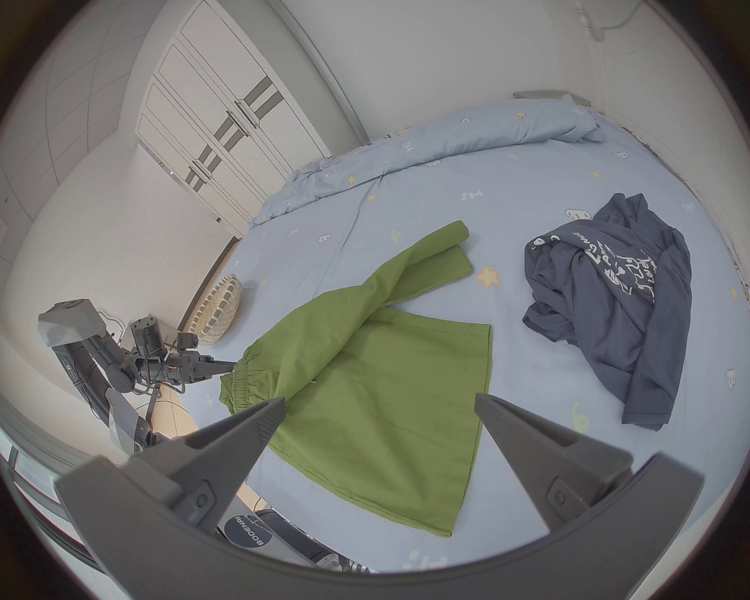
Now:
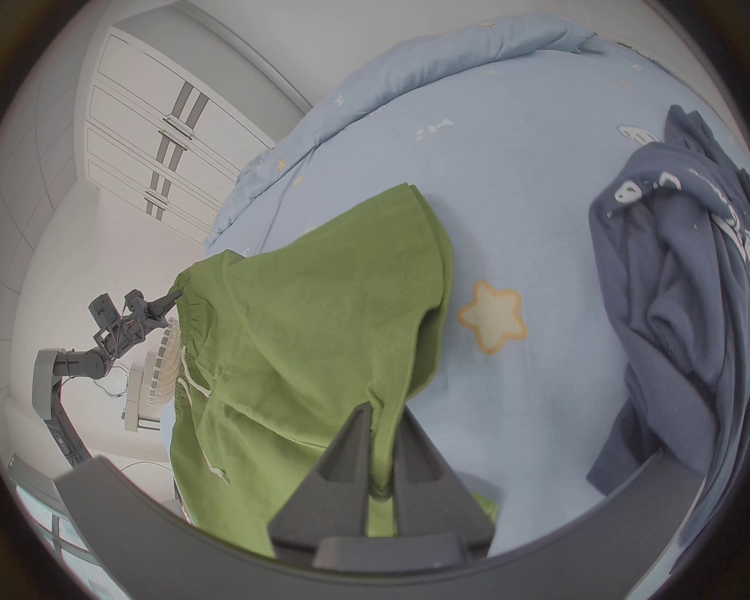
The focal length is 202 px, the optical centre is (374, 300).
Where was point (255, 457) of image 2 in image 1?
[369, 338]
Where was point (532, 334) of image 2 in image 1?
[501, 283]
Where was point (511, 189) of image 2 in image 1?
[502, 236]
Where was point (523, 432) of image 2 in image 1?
[498, 310]
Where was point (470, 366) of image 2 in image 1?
[480, 291]
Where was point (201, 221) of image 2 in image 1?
[238, 203]
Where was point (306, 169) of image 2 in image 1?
[378, 191]
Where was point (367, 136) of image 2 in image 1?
[429, 184]
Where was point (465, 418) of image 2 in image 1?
[478, 306]
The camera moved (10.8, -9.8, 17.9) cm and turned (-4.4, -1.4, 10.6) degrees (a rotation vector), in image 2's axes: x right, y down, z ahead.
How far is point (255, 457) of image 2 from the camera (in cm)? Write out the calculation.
Match in image 1: (369, 338)
Lens distortion: too large to triangulate
Depth ≈ 12.7 cm
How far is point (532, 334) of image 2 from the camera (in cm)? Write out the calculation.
Match in image 1: (501, 283)
Lens distortion: too large to triangulate
Depth ≈ 8.2 cm
